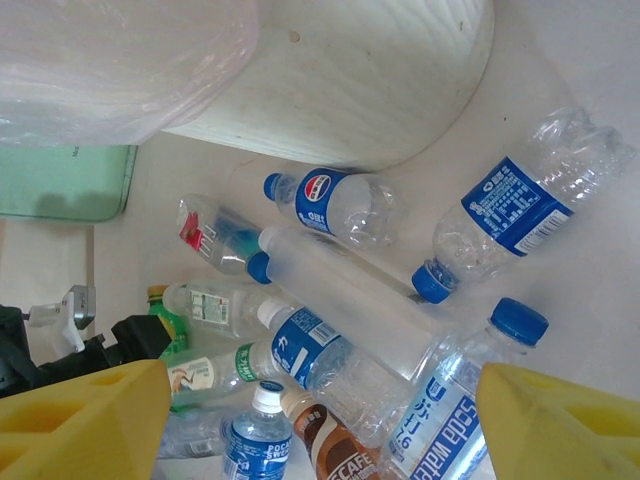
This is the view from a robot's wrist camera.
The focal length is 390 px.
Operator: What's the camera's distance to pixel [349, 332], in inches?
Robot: 12.3 inches
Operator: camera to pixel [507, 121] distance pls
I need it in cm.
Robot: 29.8 centimetres
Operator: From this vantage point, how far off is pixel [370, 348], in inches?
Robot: 11.8 inches
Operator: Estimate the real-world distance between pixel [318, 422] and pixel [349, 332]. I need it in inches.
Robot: 4.1 inches
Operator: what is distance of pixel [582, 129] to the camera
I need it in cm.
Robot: 22.1 centimetres
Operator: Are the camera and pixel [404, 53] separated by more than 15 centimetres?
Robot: yep
